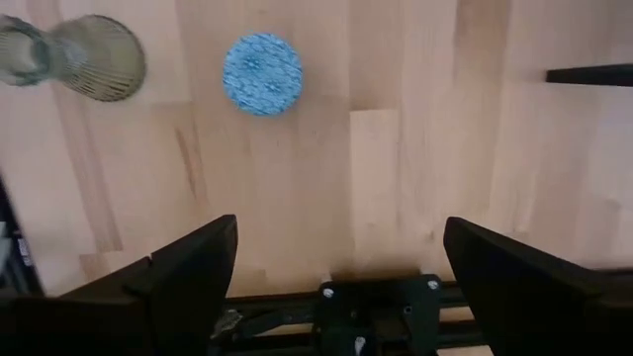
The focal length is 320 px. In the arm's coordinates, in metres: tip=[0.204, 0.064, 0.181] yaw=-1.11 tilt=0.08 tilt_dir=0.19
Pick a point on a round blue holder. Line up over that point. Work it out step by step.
Round blue holder: at (262, 79)
Spot straight below the gripper: (321, 138)
Gap right in the image: about -0.047 m
Gap up in the image: about 0.051 m
Image right, in the arm's axes = (cos(yaw), sin(yaw)) = (cos(-1.11), sin(-1.11)) = (0.445, -0.896)
Image up, in the arm's axes = (-sin(yaw), cos(yaw)) = (0.896, 0.445)
Move = gap right * image right + gap up * image up = -0.047 * (0.445, -0.896) + 0.051 * (0.896, 0.445) = (0.025, 0.065) m
Target = tip + move = (0.204, 0.064) + (0.025, 0.065) = (0.229, 0.129) m
Length of the move = sqrt(0.025^2 + 0.065^2) = 0.070 m
Already lined up (within 0.02 m)? 0.070 >= 0.02, so no
